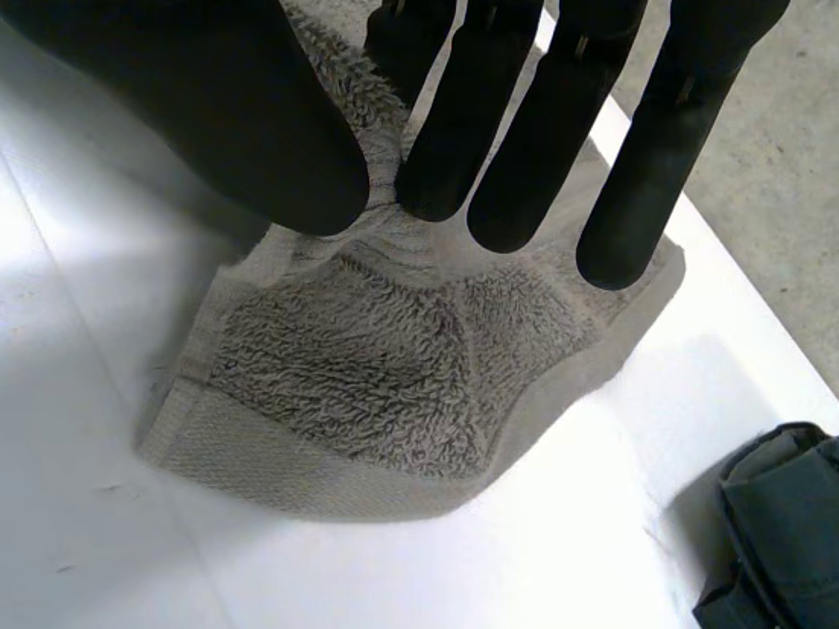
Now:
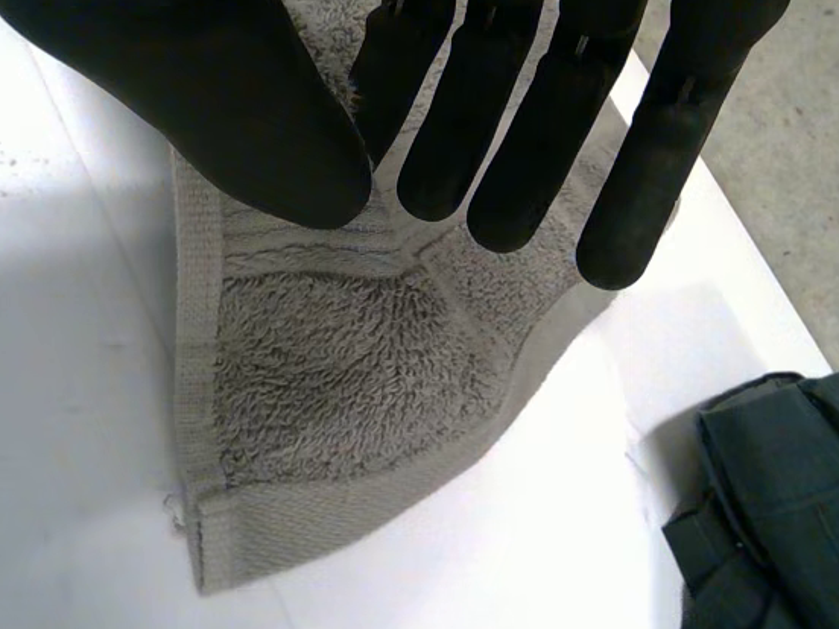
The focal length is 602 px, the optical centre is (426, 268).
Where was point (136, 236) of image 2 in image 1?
[127, 364]
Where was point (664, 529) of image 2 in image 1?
[695, 612]
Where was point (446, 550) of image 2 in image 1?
out of view
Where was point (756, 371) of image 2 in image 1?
[770, 425]
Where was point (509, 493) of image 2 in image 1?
[531, 594]
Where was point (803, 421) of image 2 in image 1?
[828, 490]
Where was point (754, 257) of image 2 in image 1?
[752, 296]
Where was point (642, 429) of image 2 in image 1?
[660, 500]
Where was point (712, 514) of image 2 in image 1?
[743, 595]
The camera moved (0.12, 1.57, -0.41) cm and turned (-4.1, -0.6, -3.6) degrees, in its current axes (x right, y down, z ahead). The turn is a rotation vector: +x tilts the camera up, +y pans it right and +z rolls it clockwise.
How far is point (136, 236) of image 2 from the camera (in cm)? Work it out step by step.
Same point in image 1: (127, 364)
Lens distortion: small
With the camera's turn undone = (127, 364) rotated by (4.1, 0.6, 3.6) degrees = (133, 301)
Parallax in y = 301 - 236 = 65 px
Pixels from centre = 301 - 268 = 33 px
Depth = (focal length · move down - pixels from centre · move ahead) / parallax = (602 · 1.57 - 33 · (-0.41)) / 65 = (945.14 - (-13.53)) / 65 = 958.67 / 65 = 14.7 cm
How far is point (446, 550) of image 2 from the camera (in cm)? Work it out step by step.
Same point in image 1: out of view, so can't triangulate
Estimated depth ≈ 16.3 cm
